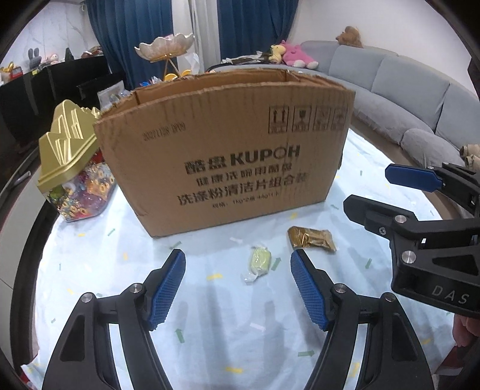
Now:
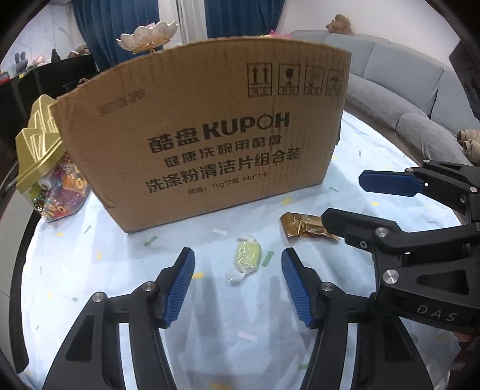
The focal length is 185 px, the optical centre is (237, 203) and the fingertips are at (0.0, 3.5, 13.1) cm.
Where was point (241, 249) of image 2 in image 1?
[255, 255]
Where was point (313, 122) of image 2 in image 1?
[319, 152]
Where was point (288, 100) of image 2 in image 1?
[300, 135]
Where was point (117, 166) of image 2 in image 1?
[154, 182]
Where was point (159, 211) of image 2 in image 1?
[186, 220]
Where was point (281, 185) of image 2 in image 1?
[289, 202]
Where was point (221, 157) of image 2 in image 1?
[242, 179]
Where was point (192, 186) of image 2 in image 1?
[216, 201]
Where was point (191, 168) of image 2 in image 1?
[218, 187]
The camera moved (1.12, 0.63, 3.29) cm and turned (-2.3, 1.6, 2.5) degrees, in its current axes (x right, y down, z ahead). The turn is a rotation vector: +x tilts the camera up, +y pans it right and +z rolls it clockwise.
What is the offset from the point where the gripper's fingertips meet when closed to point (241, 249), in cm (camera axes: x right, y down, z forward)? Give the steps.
Same point in image 1: (255, 255)
Lens distortion: small
Corrected for the turn = (255, 255) rotated by (2.3, -1.6, -2.5) degrees = (252, 246)
Shift in x = 252 − 241 = 11 px
Pixels from centre = 252 − 237 = 15 px
Depth = (focal length × move right − pixels from centre × move ahead) / shift = (185 × 1.12 − 15 × 3.29) / 11 = (207.2 − 49.35) / 11 = 157.85 / 11 = 14.3 cm
Right of the camera = (x − centre x) × depth / focal length = (241 − 237) × 14.3 / 185 = 0.3 cm
Down from the camera = (y − centre y) × depth / focal length = (249 − 203) × 14.3 / 185 = 3.6 cm
From the fingertips = (right, down, depth) − fingertips = (0.3, 3.6, 14.3) − (0.0, 3.5, 13.1) = (0.3, 0.1, 1.2) cm
If I closed now, would that point be between the fingertips? maybe
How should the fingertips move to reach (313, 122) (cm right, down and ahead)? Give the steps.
Same point in image 1: (319, 152)
Lens distortion: too large to triangulate
Depth ≈ 13.3 cm
Right of the camera ≈ 6.2 cm
Down from the camera ≈ -6.7 cm
From the fingertips = (right, down, depth) − fingertips = (6.2, -6.7, 13.3) − (0.0, 3.5, 13.1) = (6.2, -10.2, 0.2) cm
If I closed now, would that point be between the fingertips? no
